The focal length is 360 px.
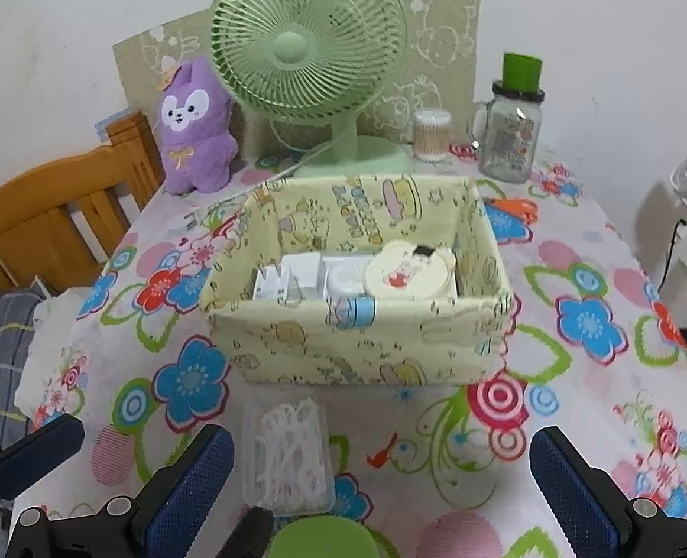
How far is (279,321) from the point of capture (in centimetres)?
21.2

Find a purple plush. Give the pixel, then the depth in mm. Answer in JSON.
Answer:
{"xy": [195, 129], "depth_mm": 482}

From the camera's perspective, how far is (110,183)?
0.600 m

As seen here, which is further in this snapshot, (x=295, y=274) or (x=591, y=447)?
(x=295, y=274)

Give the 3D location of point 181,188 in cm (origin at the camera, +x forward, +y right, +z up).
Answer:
(54.1, -26.4, 15.2)

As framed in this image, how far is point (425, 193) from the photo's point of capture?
31.2 cm

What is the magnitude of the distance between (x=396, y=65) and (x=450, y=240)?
0.193 metres

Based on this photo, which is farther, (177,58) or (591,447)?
(177,58)

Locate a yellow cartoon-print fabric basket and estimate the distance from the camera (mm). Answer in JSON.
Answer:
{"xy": [360, 347], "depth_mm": 229}

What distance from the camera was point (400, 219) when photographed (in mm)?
332

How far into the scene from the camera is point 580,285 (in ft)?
1.064

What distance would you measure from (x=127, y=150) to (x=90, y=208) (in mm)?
193

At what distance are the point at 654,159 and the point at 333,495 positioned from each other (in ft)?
2.754

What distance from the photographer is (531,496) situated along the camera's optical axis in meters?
0.192

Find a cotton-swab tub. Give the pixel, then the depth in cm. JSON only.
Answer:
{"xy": [431, 135], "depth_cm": 50.1}

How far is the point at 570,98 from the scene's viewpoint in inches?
19.48

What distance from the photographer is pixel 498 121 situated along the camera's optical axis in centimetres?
42.6

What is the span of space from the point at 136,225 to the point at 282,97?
32.3 centimetres

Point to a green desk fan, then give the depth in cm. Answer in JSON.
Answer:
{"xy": [307, 52], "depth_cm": 30.7}

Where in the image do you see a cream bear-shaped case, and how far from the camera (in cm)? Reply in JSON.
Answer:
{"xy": [411, 276], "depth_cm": 29.8}

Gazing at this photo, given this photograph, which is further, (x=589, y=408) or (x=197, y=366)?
(x=197, y=366)

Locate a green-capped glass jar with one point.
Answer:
[511, 129]

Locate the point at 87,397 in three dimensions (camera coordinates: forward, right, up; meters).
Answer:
(0.294, -0.268, -0.109)
